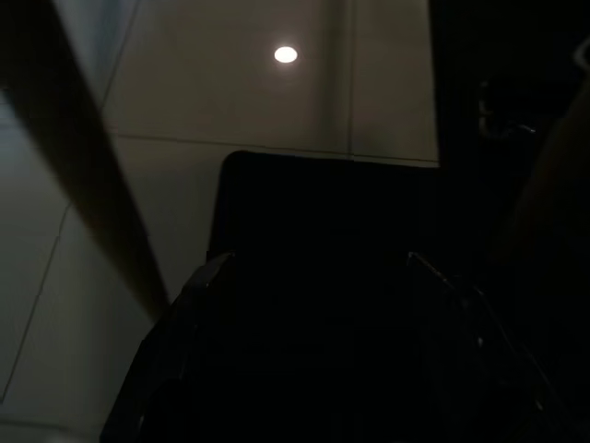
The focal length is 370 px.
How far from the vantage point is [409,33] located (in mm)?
960

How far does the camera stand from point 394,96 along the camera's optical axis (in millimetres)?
888

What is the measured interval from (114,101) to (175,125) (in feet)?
0.530

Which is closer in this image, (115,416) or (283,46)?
(115,416)

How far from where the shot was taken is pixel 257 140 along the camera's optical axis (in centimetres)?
83.5

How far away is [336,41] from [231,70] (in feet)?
0.912

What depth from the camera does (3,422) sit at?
1.999 ft

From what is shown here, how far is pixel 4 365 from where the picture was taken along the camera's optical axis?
0.644 m

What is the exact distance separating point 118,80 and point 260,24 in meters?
0.384

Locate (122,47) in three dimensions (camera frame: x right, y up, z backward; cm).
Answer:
(-43.4, 42.9, -91.0)

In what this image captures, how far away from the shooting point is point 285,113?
2.831 ft

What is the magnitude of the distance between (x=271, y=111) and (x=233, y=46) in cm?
21.6

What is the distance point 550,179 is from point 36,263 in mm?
876

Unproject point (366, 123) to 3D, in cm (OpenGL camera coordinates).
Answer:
(16.2, 22.6, -85.9)

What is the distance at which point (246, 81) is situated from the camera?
0.890 meters

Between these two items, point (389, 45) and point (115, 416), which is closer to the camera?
point (115, 416)

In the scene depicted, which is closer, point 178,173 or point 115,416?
point 115,416

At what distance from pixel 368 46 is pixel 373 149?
0.302 meters

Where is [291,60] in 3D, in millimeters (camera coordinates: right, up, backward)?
(-12, 397, -917)

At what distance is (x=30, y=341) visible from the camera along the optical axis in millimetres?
660

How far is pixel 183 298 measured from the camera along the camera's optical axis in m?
0.085
